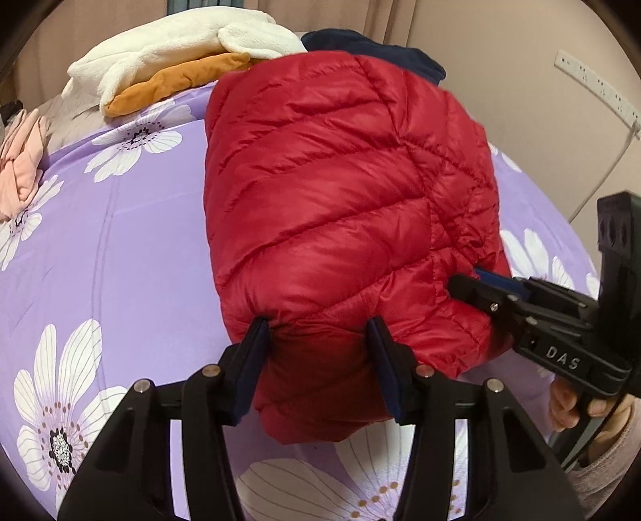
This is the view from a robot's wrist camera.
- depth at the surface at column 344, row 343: 4.1in
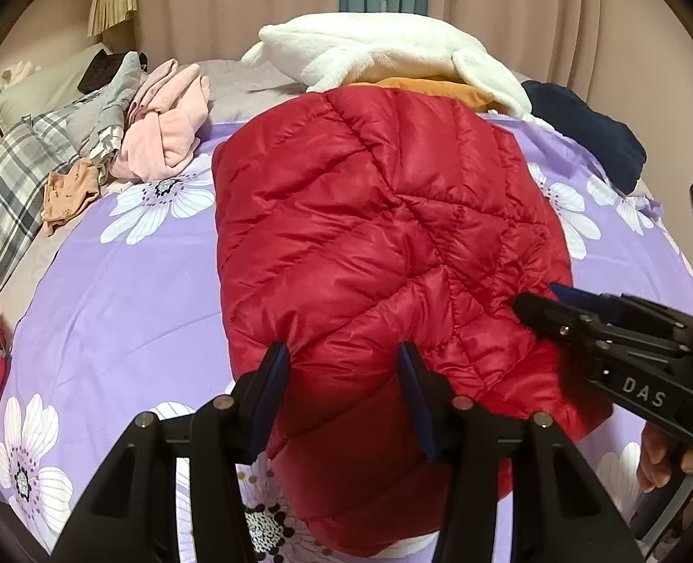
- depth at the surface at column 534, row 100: 16.6in
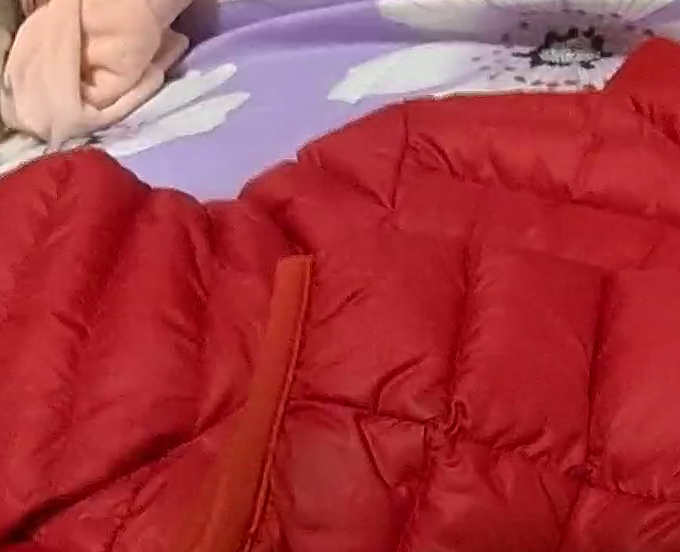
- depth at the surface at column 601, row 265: 5.9in
